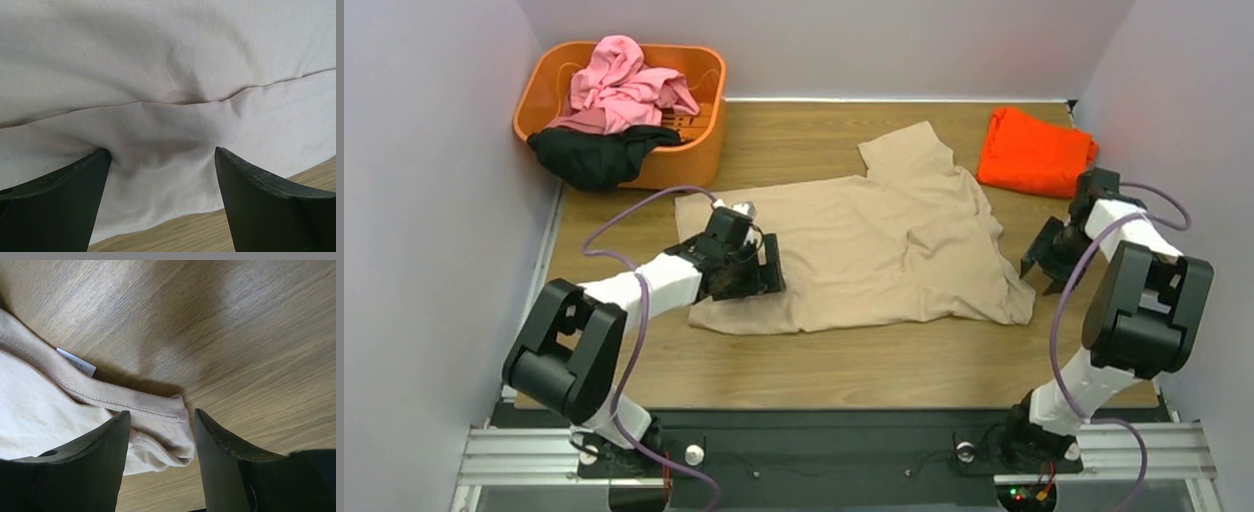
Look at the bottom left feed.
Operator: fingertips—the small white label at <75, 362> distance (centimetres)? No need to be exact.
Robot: ~7 cm
